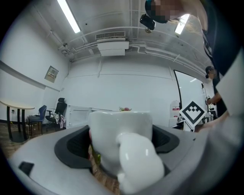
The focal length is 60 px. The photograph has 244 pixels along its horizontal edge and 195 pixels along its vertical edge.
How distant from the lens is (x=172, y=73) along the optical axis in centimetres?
174.5

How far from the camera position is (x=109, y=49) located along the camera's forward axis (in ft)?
5.231

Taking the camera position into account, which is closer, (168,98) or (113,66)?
(168,98)

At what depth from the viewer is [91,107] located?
1.665 metres

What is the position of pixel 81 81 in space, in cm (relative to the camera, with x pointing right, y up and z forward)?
(-154.9, 61.7, 192.3)

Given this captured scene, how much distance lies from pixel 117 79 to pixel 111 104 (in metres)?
0.848

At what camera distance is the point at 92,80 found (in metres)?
1.883

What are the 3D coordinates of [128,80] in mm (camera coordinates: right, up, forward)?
(216, 545, 1783)

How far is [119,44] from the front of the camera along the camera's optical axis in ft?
4.633

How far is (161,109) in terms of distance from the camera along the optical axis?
4.930 feet

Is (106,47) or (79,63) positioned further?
(79,63)

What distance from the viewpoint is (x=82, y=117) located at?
0.627 m

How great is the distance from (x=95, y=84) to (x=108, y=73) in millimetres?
601

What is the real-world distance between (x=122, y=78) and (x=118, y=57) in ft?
3.595

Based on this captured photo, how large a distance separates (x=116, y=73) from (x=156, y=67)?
1.512 meters

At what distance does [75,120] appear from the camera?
51.0 cm
